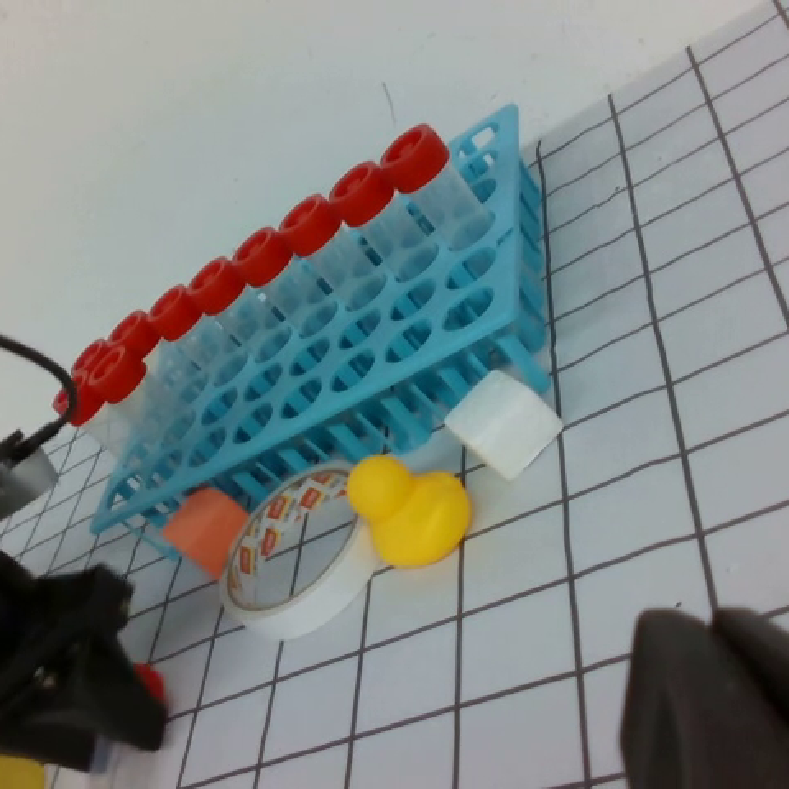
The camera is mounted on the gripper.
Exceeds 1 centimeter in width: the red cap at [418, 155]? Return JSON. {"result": true}
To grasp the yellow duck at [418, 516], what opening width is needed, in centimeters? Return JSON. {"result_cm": 3.9}
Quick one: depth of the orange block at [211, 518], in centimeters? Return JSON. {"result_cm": 47.0}
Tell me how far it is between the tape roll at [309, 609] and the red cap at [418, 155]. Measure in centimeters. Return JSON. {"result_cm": 20.0}
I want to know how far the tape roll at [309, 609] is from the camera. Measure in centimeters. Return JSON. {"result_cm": 41.0}
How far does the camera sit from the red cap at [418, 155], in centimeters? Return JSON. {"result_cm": 43.2}
